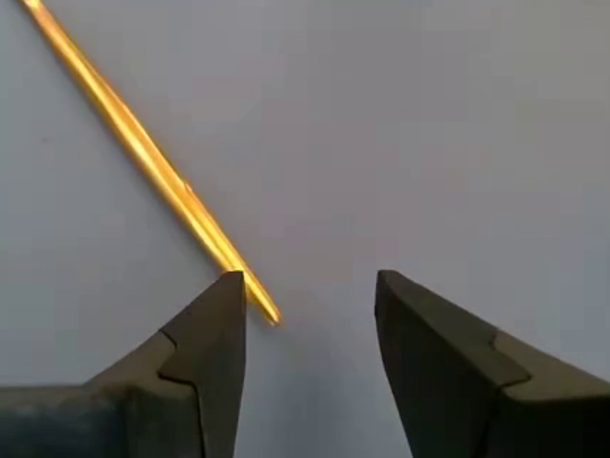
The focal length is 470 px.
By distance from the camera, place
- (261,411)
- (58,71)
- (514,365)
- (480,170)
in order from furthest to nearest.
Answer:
(480,170), (58,71), (261,411), (514,365)

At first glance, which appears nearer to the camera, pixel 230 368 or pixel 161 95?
pixel 230 368

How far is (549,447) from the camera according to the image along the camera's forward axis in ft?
0.176

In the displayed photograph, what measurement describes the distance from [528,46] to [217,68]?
5.99 inches

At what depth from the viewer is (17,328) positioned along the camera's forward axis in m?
0.113

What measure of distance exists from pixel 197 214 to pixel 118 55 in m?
0.069

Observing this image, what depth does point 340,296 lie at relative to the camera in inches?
5.66

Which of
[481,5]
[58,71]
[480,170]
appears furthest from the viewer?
[481,5]

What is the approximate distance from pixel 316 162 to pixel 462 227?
0.056m

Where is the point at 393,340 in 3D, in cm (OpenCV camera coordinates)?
(1.7, 2.2, 9.5)

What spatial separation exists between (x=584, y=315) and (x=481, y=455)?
0.123 metres

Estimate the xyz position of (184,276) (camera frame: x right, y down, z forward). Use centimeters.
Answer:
(-3.5, 1.4, 13.2)

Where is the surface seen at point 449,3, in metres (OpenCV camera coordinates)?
(0.069, -0.108, 0.226)

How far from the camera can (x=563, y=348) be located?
159 millimetres

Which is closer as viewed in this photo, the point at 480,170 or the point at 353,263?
the point at 353,263

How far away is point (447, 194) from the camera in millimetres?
174

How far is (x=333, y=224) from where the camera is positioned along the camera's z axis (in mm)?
154

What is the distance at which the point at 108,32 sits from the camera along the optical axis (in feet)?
0.531

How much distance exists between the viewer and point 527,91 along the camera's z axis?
21.3 centimetres

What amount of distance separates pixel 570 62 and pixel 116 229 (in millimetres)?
221

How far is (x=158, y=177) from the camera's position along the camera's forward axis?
0.141m

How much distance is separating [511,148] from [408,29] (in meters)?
0.069
